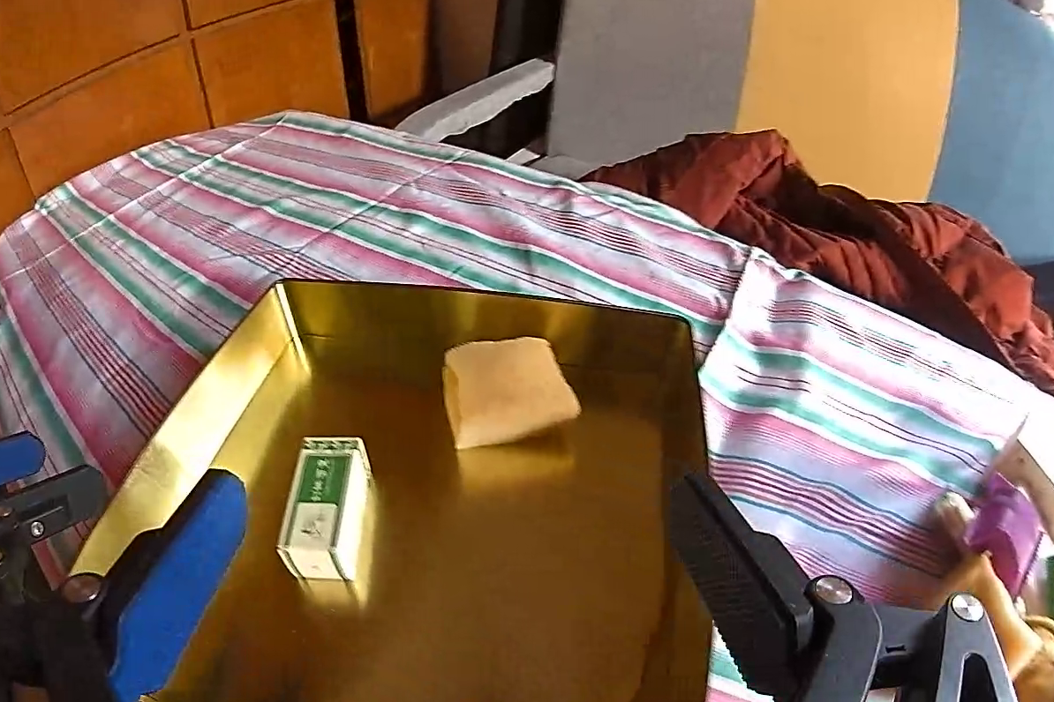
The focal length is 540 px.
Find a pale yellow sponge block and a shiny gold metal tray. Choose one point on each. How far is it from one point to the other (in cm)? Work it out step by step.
Pale yellow sponge block: pixel (510, 379), depth ≈ 29.8 cm
Shiny gold metal tray: pixel (177, 443), depth ≈ 27.1 cm
Offset in the image plane ≈ 18.9 cm
Depth offset = 29.8 - 27.1 = 2.7 cm
Distance = √(offset in the image plane² + depth offset²) = √(18.9² + 2.7²) = 19.1 cm
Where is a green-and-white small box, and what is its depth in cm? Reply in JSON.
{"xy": [330, 517], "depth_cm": 23.5}
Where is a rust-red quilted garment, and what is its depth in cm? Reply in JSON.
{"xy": [883, 223], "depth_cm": 43.8}
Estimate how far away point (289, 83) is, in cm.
105.9
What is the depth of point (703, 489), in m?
0.099
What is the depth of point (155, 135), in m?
0.847
